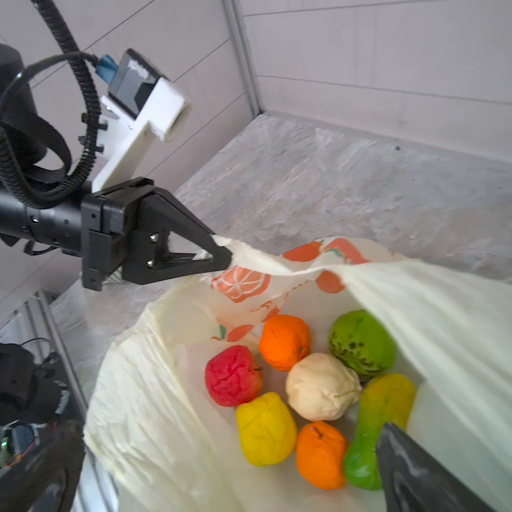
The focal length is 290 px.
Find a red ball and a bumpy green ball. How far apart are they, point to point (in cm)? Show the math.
Red ball: at (231, 370), depth: about 32.2 cm
Bumpy green ball: at (362, 344), depth: about 30.7 cm
Offset in the image plane: about 14.4 cm
Depth offset = 32.2 - 30.7 = 1.5 cm
Straight-line distance = sqrt(offset in the image plane^2 + depth offset^2) = sqrt(14.4^2 + 1.5^2) = 14.5 cm
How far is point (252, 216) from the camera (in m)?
0.60
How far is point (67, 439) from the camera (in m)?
0.08
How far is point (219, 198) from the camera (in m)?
0.67
